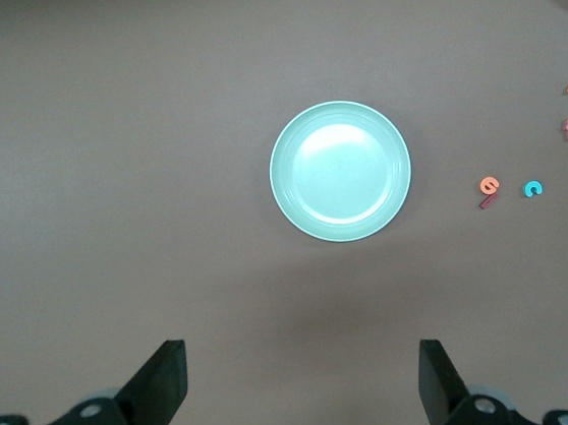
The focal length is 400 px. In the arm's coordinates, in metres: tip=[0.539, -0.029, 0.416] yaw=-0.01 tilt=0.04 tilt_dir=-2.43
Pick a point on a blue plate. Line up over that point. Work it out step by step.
Blue plate: at (340, 169)
Going straight down, the gripper lands at: (330, 209)
Offset right in the picture ≈ 0.015 m
Offset up in the picture ≈ 0.059 m
Picture right, in the arm's axes = (cos(yaw), sin(yaw)) = (cos(-0.01), sin(-0.01)) = (1.000, -0.010)
Picture up, in the arm's axes = (-sin(yaw), cos(yaw)) = (0.010, 1.000)
Move = offset right × picture right + offset up × picture up = 0.015 × (1.000, -0.010) + 0.059 × (0.010, 1.000) = (0.016, 0.059) m
New position = tip + move = (0.539, -0.029) + (0.016, 0.059) = (0.555, 0.030) m
Distance to move = √(0.016² + 0.059²) = 0.061 m
Lined up already (within 0.02 m)? 0.061 ≥ 0.02, so no
